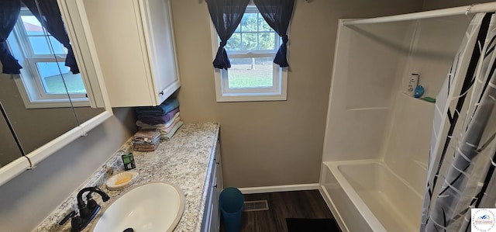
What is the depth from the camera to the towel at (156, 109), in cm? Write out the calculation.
Edge pixels: (136, 113), (179, 102)
Physical size across the view: about 34.8 cm
Size in the image = sqrt((179 - 136)^2 + (113 - 102)^2) = 44 px
Focal length: about 210 px
Depth = focal length * physical size / size in the image = 210 * 34.8 / 44 = 166.1 cm
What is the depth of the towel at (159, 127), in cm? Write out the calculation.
Edge pixels: (136, 124), (180, 118)
Physical size across the view: about 35.7 cm
Size in the image = sqrt((180 - 136)^2 + (124 - 118)^2) = 44 px
Depth = focal length * physical size / size in the image = 210 * 35.7 / 44 = 170.4 cm
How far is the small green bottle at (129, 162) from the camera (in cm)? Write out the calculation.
Edge pixels: (126, 153), (130, 170)
Physical size across the view: about 10.6 cm
Size in the image = sqrt((130 - 126)^2 + (170 - 153)^2) = 17 px
Depth = focal length * physical size / size in the image = 210 * 10.6 / 17 = 130.9 cm
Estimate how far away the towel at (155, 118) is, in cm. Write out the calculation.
Edge pixels: (137, 118), (179, 111)
Physical size across the view: about 34.0 cm
Size in the image = sqrt((179 - 137)^2 + (118 - 111)^2) = 43 px
Depth = focal length * physical size / size in the image = 210 * 34.0 / 43 = 166.0 cm
